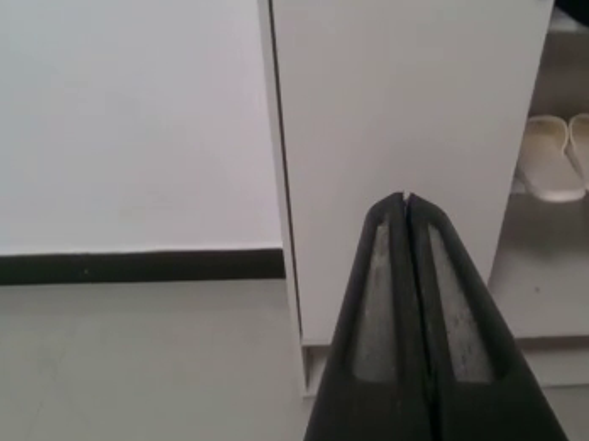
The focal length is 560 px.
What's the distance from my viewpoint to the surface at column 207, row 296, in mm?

Approximately 1087 millimetres.

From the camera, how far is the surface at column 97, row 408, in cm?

Estimated at 93.9 centimetres.

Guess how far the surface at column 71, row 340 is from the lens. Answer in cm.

104.2 centimetres.

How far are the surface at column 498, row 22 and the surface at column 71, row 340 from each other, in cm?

Somewhere around 89.0 centimetres.

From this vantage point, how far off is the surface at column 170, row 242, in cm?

Somewhere near 106.9 centimetres.

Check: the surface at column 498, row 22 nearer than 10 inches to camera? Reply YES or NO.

NO

